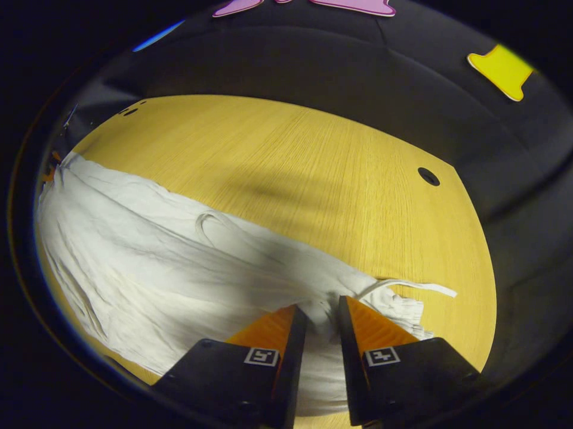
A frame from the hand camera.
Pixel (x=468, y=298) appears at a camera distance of 15 centimetres.
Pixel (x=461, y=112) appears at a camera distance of 22 centimetres.
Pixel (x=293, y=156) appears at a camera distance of 27 centimetres.
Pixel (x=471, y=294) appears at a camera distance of 15 centimetres.
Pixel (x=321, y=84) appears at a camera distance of 32 centimetres.
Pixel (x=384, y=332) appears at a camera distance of 8 centimetres.
